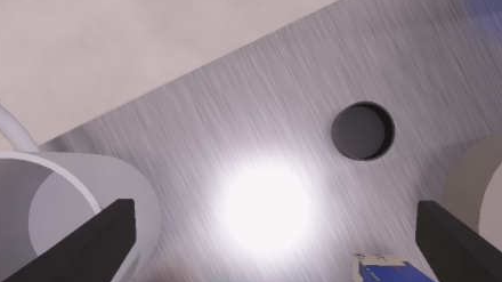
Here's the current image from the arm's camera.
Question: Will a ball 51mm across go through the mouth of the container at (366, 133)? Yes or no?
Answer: No.

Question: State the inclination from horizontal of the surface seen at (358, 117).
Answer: 0 deg.

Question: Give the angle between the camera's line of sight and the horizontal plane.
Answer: 88 deg.

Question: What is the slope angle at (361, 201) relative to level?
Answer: 0 deg.

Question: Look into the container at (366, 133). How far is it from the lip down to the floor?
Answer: 16mm.

